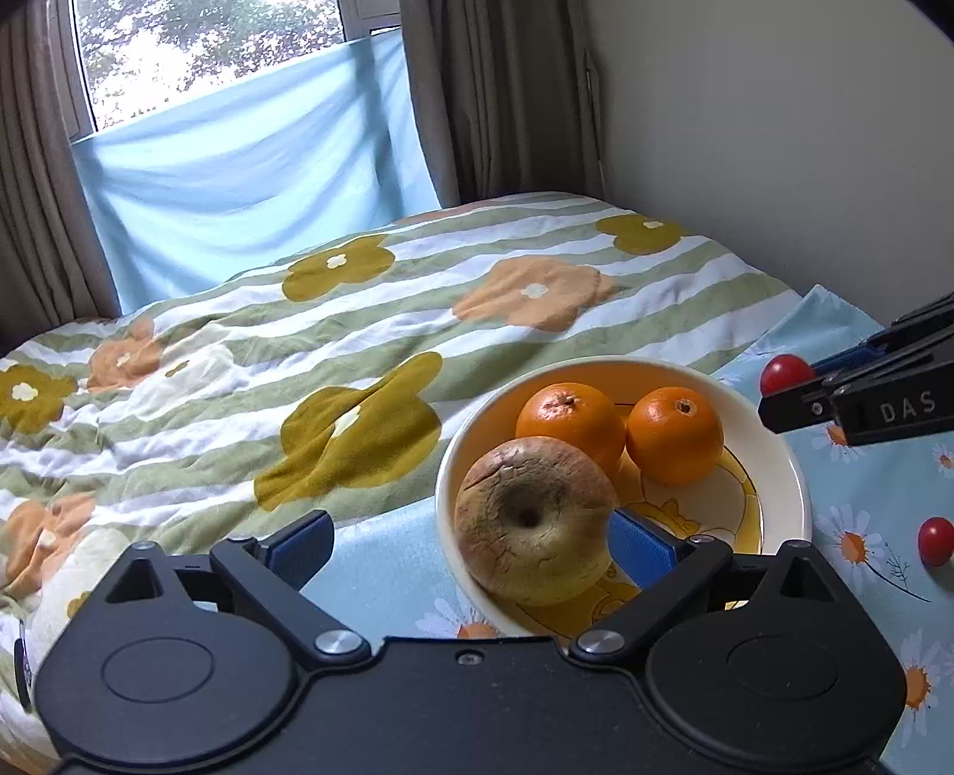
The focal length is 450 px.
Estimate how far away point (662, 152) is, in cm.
100.4
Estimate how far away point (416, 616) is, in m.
0.21
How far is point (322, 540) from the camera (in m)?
0.13
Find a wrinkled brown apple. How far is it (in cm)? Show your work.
Pixel: (535, 504)
Endpoints: (525, 604), (543, 437)
Size in the image = √((543 − 525)² + (604 − 437)²) = 168 px
Real size ≈ 7.0 cm
Depth = focal length × real size ÷ size in the image = 450 × 7.0 ÷ 168 = 18.8 cm
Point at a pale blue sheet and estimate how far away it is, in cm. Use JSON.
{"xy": [213, 186], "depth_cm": 108.5}
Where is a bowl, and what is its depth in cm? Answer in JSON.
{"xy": [753, 501], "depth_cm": 21.6}
